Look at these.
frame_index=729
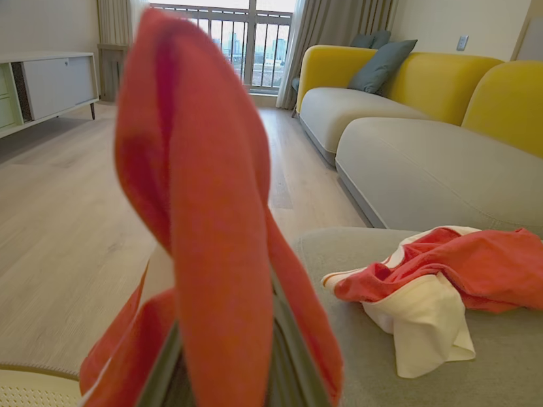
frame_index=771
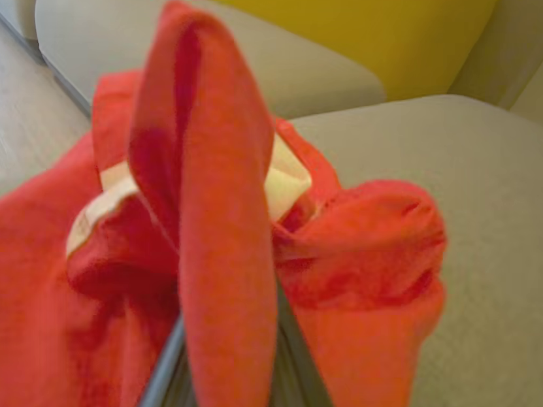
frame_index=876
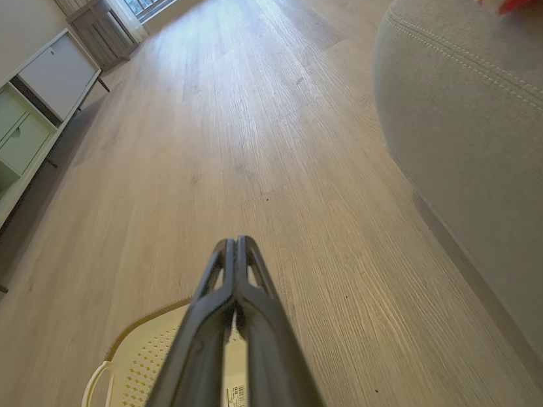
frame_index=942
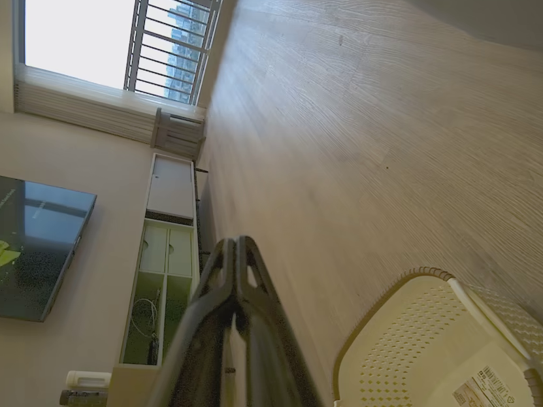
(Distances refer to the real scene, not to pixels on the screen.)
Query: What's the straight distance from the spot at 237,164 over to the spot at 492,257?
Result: roughly 1641 millimeters
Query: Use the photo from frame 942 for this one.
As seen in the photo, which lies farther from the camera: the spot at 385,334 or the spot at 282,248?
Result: The spot at 282,248 is farther.
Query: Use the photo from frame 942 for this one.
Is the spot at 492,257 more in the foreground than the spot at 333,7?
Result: yes
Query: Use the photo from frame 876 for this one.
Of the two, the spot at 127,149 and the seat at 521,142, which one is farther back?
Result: It would be the spot at 127,149.
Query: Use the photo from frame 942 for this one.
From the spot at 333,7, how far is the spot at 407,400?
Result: About 1193 millimeters.
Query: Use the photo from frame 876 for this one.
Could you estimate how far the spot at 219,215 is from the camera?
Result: 862 millimeters or so.
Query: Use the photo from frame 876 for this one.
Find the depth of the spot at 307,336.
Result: It's roughly 557 millimeters from the lens.
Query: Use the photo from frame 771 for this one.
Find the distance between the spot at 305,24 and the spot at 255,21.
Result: I get 215 millimeters.
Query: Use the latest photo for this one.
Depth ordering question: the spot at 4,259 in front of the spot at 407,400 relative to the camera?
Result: no
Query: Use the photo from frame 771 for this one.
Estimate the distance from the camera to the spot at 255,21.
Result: That's 910 millimeters.
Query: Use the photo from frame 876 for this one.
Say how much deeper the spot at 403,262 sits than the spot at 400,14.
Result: I'd say 186 millimeters.
